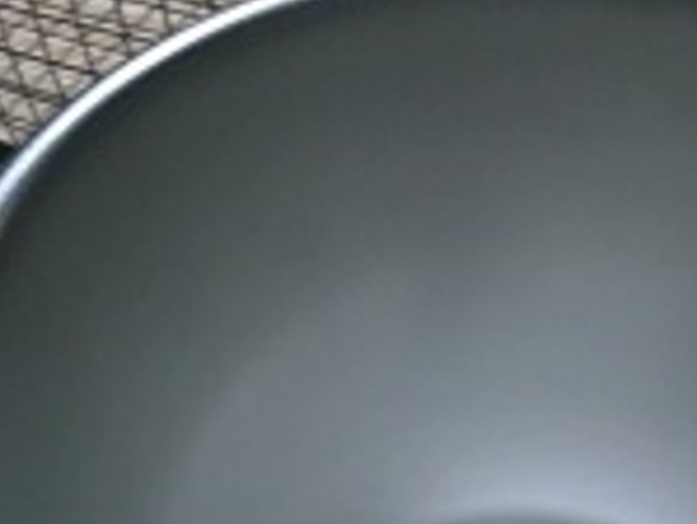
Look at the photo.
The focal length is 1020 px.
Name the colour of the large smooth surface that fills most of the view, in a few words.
Dark grey
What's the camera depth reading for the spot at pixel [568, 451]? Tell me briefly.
That's 115 mm.
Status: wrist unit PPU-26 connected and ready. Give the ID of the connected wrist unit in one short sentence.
The connected wrist unit is PPU-26.
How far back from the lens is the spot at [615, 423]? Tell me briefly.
112 mm or so.
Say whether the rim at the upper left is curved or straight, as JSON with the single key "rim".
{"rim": "curved"}
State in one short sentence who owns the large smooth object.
I can't tell from the photo who owns it.
